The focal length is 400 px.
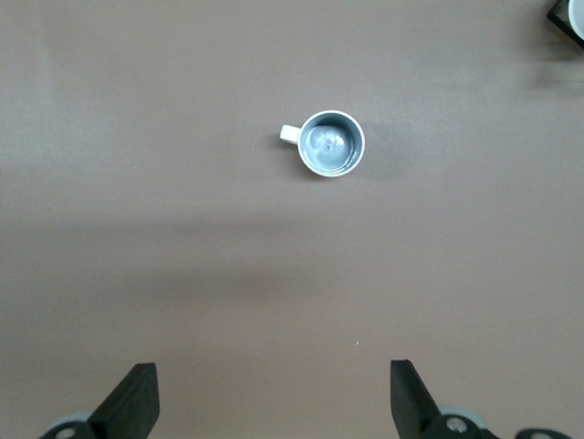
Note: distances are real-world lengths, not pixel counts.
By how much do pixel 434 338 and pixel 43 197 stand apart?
65.4cm

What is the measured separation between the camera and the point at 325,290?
24.33 inches

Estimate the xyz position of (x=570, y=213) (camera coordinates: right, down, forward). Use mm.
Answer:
(415, -9, 576)

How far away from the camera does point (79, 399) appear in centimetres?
66.9

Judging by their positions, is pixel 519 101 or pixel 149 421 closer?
pixel 149 421

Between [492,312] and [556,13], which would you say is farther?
[492,312]

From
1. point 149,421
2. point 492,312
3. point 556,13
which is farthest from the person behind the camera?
point 492,312

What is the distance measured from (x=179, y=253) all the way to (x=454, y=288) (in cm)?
43.0

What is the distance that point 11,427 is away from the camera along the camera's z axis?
684mm

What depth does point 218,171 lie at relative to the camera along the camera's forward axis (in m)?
0.603

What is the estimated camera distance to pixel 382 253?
60.4 cm

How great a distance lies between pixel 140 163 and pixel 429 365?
552mm

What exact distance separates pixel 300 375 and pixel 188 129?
0.426 metres

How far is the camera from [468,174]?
57.9cm

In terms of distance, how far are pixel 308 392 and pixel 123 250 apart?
37.5cm

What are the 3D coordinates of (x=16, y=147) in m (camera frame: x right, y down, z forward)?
(-0.423, -0.111, 0.616)

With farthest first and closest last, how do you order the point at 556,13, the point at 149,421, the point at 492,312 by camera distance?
the point at 492,312 → the point at 556,13 → the point at 149,421

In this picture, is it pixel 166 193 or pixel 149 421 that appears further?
pixel 166 193

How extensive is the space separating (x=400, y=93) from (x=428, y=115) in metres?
0.052

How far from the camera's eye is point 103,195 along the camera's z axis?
0.619 metres

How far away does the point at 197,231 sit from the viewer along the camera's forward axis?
0.618m

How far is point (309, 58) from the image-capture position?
57.1cm

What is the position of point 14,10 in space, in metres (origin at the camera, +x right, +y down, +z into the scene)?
(-0.404, -0.304, 0.587)
